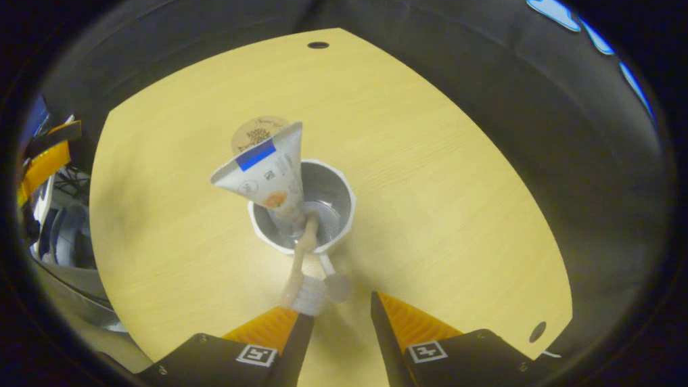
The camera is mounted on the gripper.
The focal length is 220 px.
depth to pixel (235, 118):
0.327 metres
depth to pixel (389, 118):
0.347 metres
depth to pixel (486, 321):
0.208 metres
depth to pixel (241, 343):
0.066 metres
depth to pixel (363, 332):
0.207 metres
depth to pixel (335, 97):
0.358 metres
